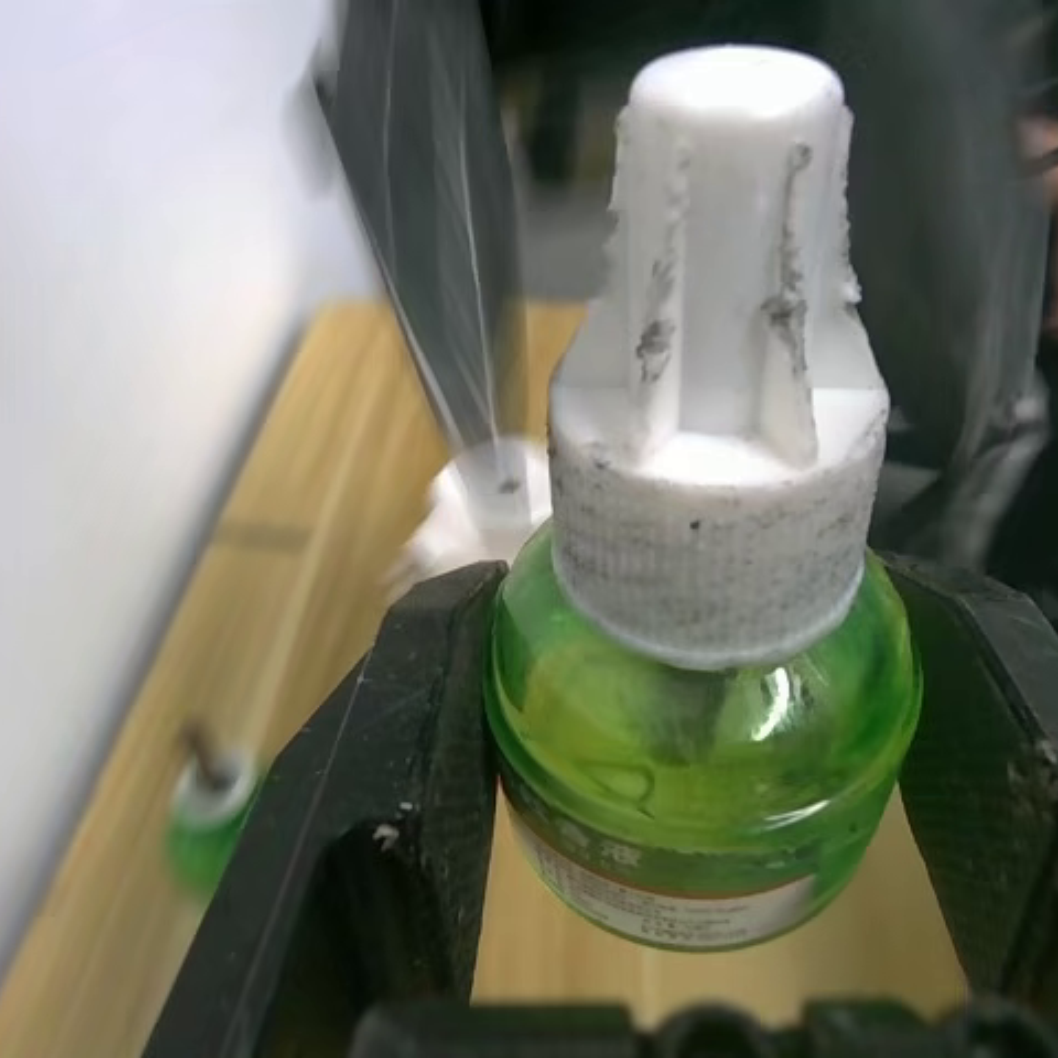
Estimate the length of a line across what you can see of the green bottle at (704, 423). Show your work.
Real size ≈ 7.1 cm
Edge pixels: (704, 49), (704, 948)
Apparent size = 948 - 49 = 899 px
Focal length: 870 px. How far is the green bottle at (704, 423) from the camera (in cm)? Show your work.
Depth = focal length * real size / apparent size = 870 * 7.1 / 899 = 6.9 cm
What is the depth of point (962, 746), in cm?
7.1
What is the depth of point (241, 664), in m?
0.347
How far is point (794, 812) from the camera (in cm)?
6.8
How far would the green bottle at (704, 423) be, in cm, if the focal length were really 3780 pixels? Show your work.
Depth = focal length * real size / apparent size = 3780 * 7.1 / 899 = 29.9 cm
